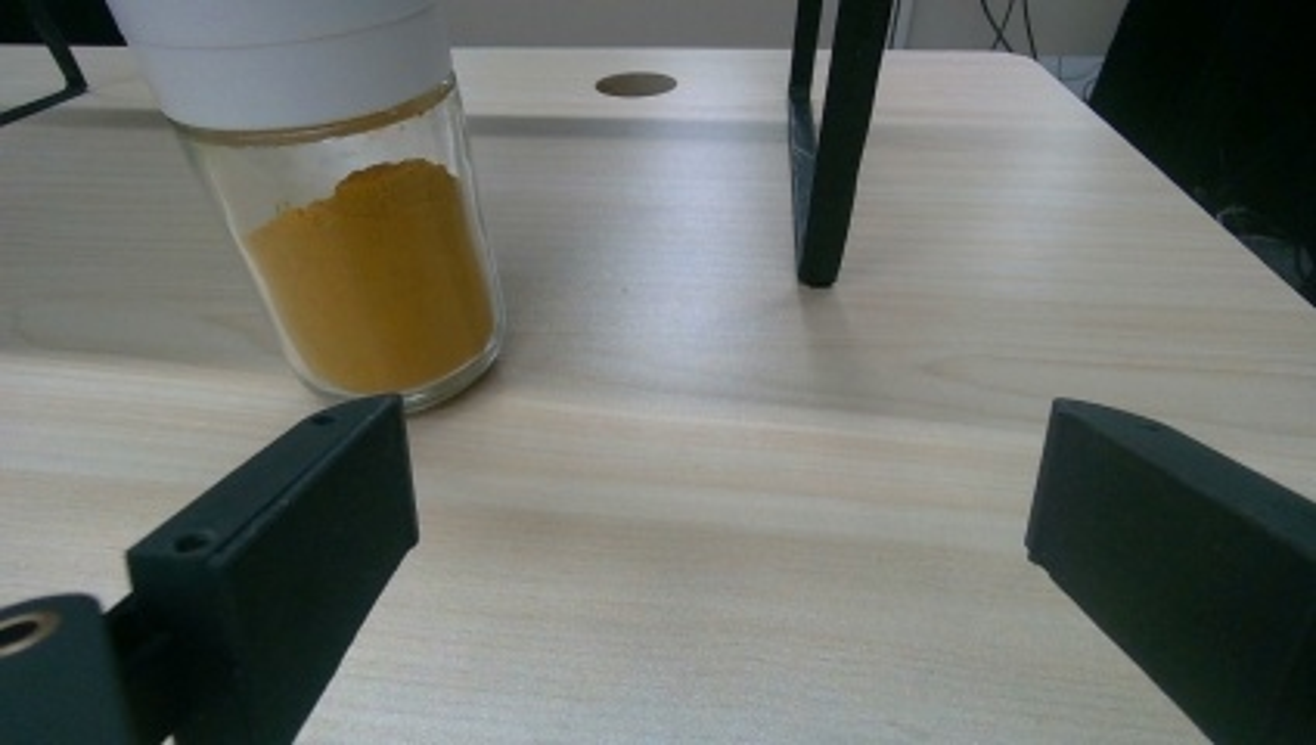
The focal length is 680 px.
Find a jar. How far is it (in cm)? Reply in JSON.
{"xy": [302, 85], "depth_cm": 12.8}
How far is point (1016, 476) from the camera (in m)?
0.162
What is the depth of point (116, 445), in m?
0.175
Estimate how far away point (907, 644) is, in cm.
13.0
